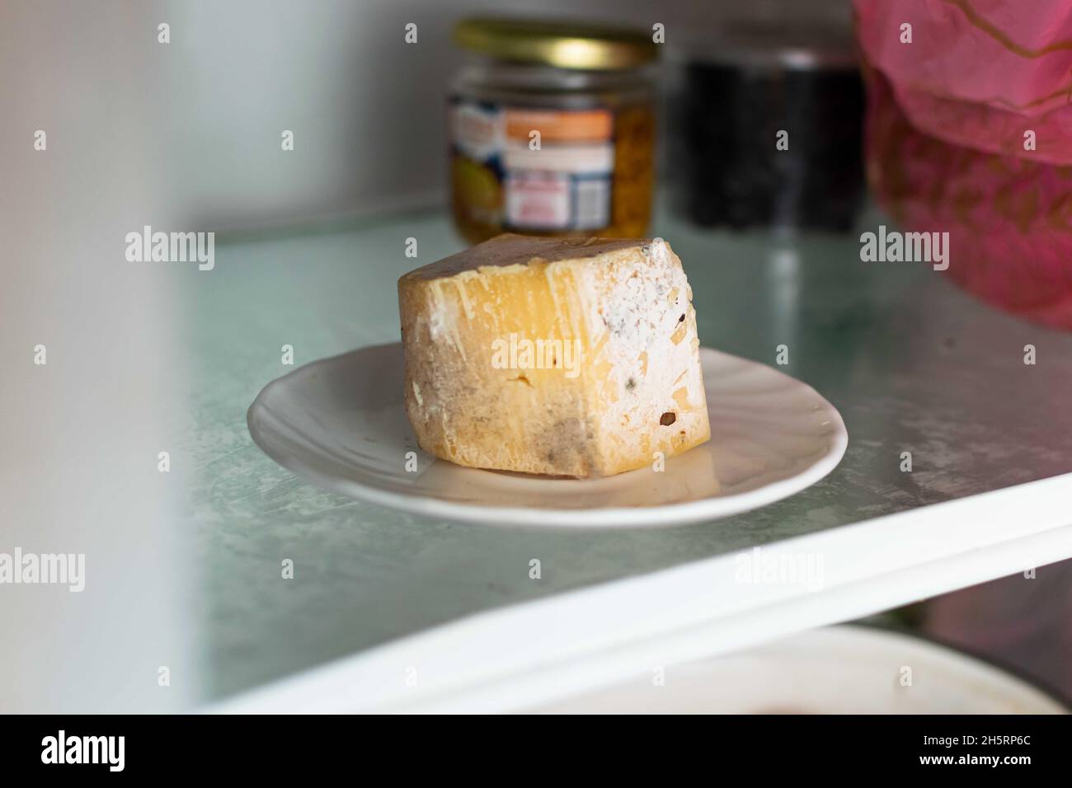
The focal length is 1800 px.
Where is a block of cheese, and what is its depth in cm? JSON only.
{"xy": [553, 355], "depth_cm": 46.5}
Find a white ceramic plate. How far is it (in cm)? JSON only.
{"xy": [693, 485], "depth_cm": 46.1}
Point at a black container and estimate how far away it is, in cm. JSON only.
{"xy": [753, 122], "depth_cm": 70.6}
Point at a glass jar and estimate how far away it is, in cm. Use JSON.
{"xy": [551, 131], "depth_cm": 63.1}
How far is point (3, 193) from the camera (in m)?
0.600
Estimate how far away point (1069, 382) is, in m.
0.570
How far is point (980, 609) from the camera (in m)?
0.640
